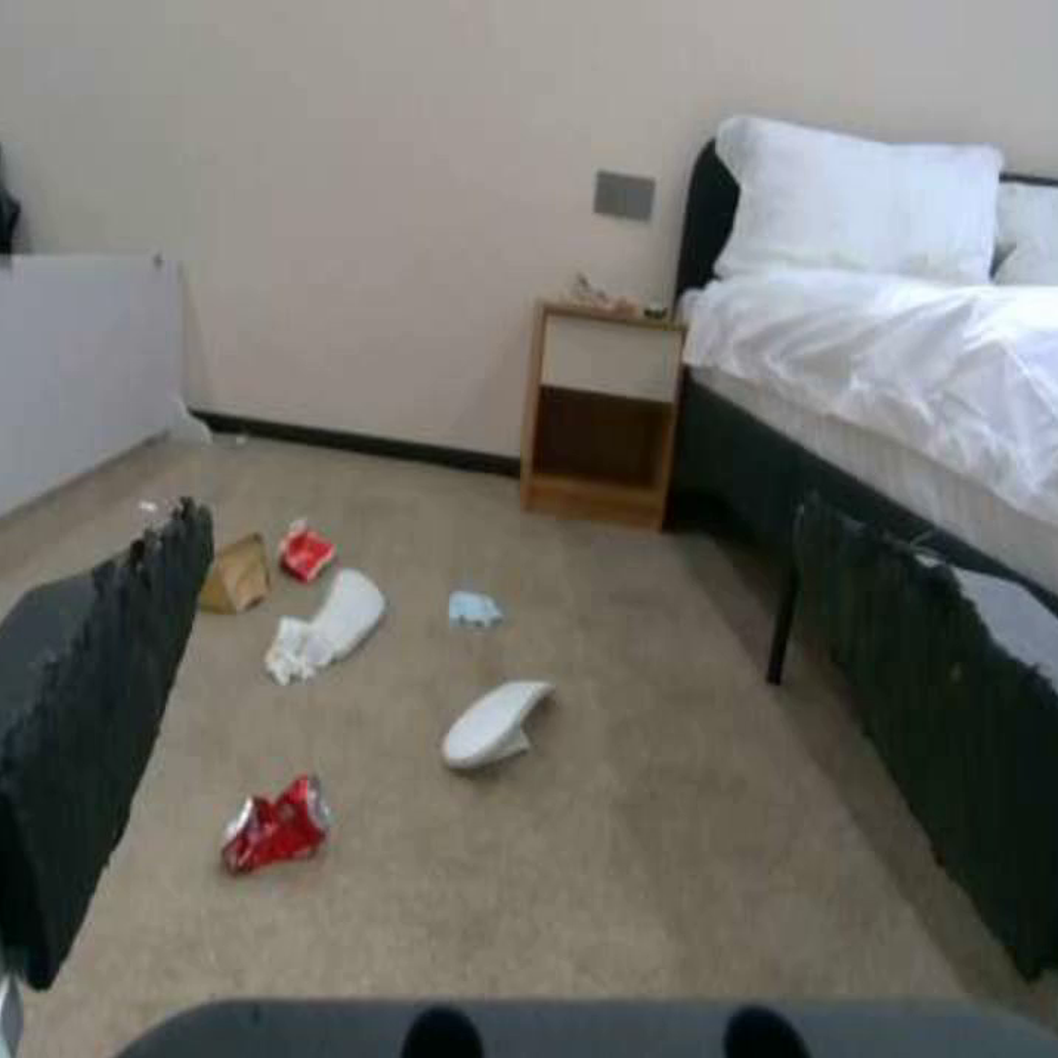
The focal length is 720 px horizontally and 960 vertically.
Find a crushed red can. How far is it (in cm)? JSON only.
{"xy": [284, 829], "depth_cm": 80.9}
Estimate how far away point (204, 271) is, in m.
2.264
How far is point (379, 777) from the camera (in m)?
0.959
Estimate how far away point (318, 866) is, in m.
0.815
